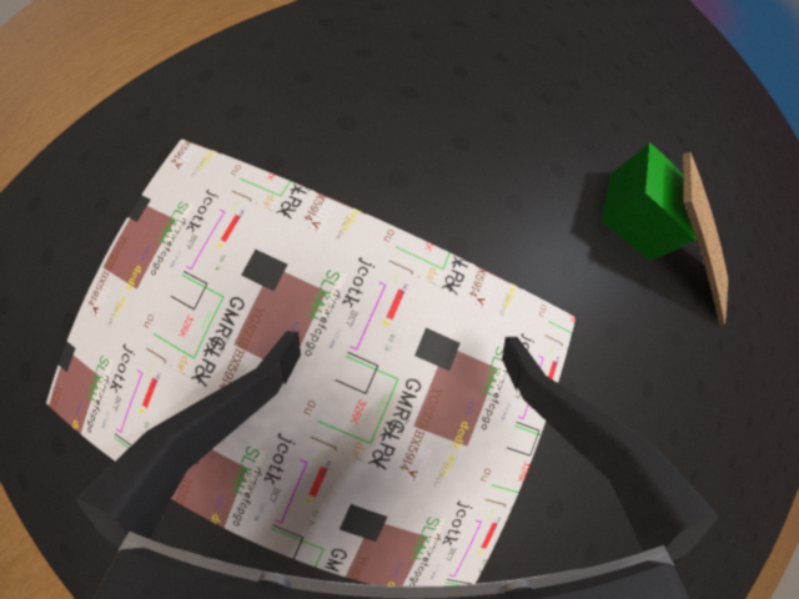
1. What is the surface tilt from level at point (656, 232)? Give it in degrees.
90°.
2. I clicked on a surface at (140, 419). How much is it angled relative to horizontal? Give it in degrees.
0°.
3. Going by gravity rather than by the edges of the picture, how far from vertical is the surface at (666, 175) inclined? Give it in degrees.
90°.
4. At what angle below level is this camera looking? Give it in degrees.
74°.
